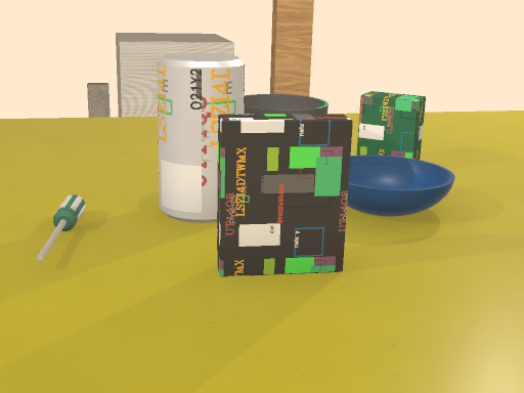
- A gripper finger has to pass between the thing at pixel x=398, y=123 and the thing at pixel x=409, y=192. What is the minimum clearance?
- Roughly 6.2 centimeters.
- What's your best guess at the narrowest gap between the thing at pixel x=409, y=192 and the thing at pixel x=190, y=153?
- Roughly 6.4 centimeters.
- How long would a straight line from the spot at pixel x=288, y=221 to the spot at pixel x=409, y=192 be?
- Roughly 13.2 centimeters.
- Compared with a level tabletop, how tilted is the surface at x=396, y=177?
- Roughly 49 degrees.
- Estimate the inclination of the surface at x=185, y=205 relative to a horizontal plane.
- Roughly 90 degrees.
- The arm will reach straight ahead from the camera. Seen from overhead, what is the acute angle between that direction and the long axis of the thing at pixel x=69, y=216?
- Roughly 4 degrees.
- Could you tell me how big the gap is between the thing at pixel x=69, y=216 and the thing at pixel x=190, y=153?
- Roughly 5.6 centimeters.
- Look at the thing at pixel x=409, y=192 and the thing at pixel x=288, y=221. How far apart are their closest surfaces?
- Roughly 7.5 centimeters.
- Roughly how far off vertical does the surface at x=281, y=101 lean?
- Roughly 4 degrees.
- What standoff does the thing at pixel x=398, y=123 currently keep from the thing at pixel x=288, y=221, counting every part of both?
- Roughly 24.7 centimeters.
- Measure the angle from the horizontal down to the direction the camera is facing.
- Roughly 17 degrees.
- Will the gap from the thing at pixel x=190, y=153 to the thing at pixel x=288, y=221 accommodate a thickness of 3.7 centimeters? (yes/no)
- Yes.
